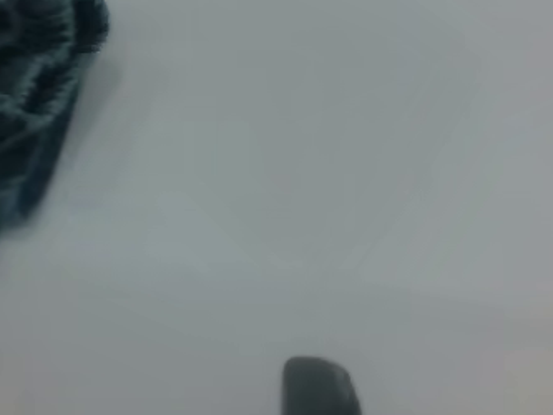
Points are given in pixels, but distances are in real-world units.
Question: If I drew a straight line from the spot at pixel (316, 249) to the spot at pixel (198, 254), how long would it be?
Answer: 6 centimeters

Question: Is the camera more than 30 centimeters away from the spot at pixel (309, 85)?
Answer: Yes

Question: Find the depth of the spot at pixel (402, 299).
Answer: 52 centimeters

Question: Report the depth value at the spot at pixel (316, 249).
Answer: 53 centimeters

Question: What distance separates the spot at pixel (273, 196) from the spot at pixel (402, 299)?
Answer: 9 centimeters

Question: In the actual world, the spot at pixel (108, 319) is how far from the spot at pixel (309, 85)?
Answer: 19 centimeters

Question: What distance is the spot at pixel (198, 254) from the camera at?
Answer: 52 centimeters

